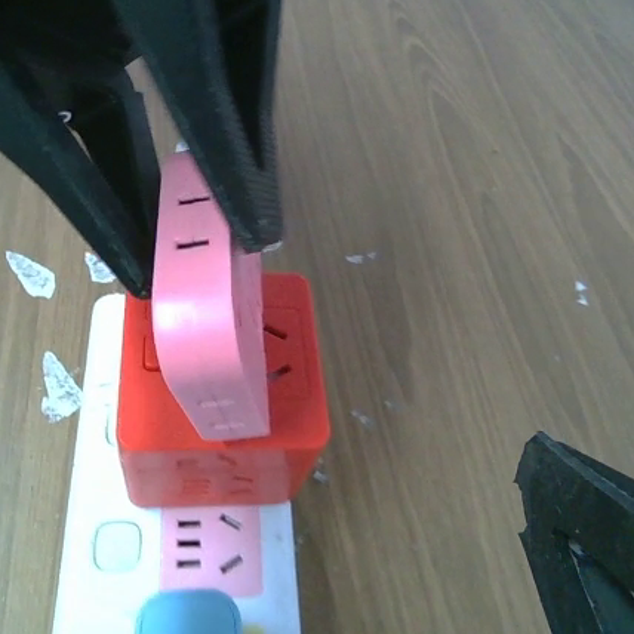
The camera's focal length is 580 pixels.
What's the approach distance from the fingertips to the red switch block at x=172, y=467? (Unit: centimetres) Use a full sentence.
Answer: Along where the gripper points, the separation between its tips and the red switch block at x=172, y=467 is 5.3 centimetres.
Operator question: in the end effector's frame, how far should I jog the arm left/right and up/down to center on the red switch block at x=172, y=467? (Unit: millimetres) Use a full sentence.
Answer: Aligning the claw with the red switch block at x=172, y=467 in the gripper's own frame takes 21 millimetres to the left and 49 millimetres down.
